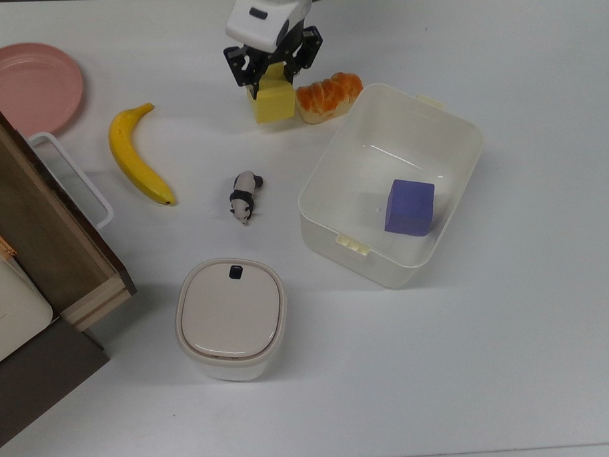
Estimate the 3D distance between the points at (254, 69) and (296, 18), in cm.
13.7
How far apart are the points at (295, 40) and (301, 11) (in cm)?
6.3
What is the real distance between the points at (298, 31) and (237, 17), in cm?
10.4
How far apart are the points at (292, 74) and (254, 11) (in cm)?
19.4
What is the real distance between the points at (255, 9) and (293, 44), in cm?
9.7
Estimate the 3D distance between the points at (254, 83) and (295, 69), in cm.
6.6
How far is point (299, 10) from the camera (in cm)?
71.6
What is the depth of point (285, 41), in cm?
77.5
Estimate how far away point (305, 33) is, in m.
0.835
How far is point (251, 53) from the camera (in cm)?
81.1
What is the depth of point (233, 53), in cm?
81.2
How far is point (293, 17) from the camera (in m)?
0.720
